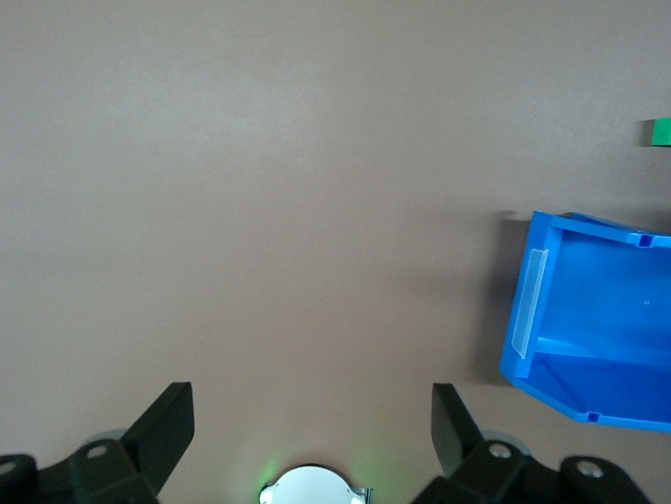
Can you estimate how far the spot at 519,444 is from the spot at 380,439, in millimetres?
distance from the spot at 380,439 to the spot at 519,444 is roughly 222mm
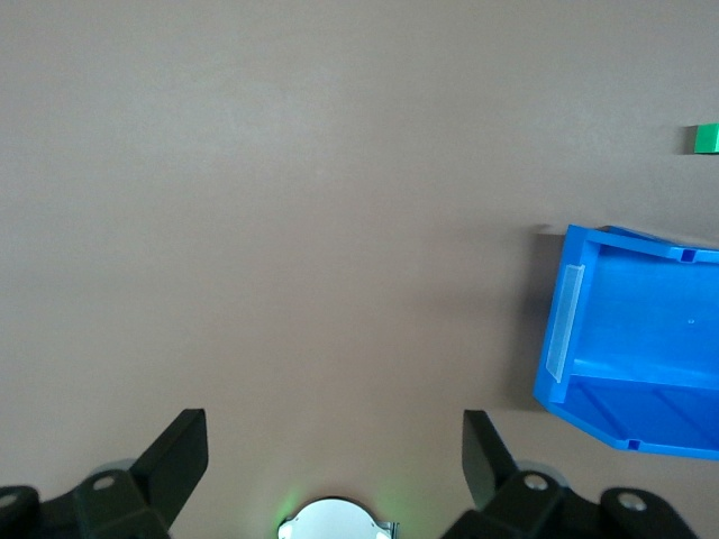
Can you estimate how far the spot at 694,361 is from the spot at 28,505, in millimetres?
distance from the spot at 28,505 to the spot at 694,361 is roughly 710mm
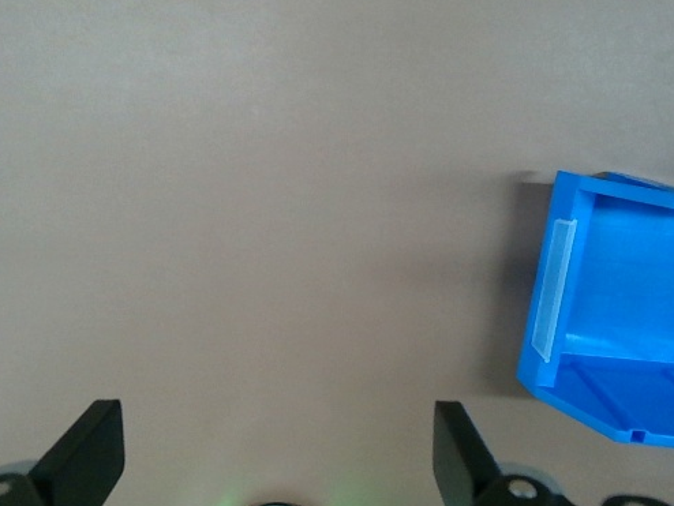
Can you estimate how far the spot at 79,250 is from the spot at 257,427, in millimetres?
distance from the spot at 257,427 to the spot at 79,250 is roughly 304mm
